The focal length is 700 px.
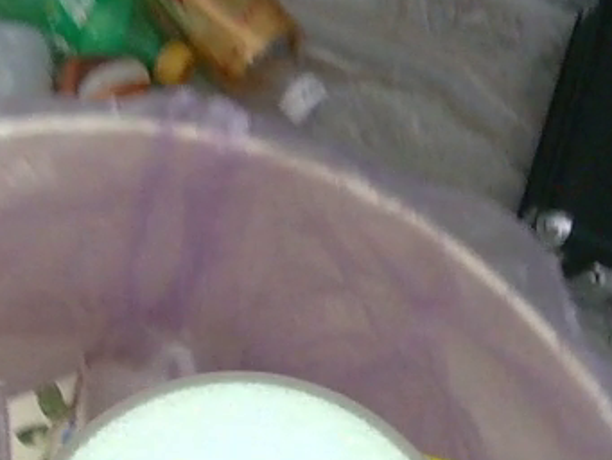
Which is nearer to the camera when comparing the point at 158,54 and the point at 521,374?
the point at 521,374

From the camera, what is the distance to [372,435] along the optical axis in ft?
0.209

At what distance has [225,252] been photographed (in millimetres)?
216

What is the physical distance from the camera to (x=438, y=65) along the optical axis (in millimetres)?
523

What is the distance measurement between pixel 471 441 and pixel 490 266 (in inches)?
2.48

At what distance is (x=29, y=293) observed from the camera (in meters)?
0.249

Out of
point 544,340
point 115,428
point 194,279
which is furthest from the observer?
point 194,279

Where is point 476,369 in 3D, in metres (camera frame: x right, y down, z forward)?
(0.042, 0.034, 0.179)

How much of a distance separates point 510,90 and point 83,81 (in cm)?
30.3

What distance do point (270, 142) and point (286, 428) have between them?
10.3 centimetres

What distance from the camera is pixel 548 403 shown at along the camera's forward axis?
163 millimetres

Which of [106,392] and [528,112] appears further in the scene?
[528,112]

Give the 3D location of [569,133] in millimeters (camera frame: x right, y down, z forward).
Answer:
(163, -60, 456)

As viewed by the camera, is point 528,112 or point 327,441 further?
point 528,112

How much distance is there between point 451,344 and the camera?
18.2cm

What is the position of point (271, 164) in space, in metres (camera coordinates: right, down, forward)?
(-0.008, -0.015, 0.160)

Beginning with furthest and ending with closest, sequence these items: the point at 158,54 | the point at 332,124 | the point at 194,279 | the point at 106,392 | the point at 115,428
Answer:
the point at 332,124, the point at 158,54, the point at 106,392, the point at 194,279, the point at 115,428

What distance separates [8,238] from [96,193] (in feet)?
0.122

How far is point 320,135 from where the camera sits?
49.2 cm

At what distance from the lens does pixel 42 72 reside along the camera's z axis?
42.1 cm

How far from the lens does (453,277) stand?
0.164 meters

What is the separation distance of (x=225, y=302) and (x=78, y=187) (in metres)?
0.108

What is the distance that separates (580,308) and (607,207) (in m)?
0.082
